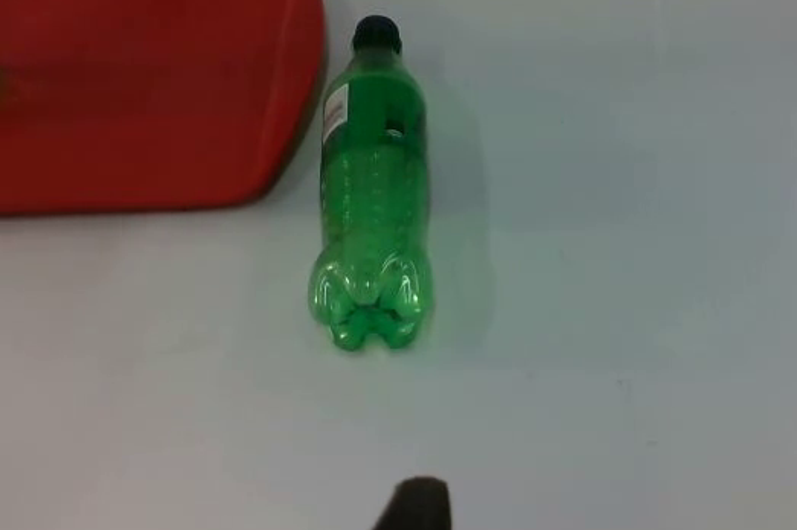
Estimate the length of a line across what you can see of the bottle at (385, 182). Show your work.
Real size ≈ 5.7 cm
Edge pixels: (320, 182), (427, 182)
Apparent size = 427 − 320 = 107 px
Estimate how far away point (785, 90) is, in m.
0.600
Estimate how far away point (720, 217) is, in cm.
53.2
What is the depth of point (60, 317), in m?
0.503
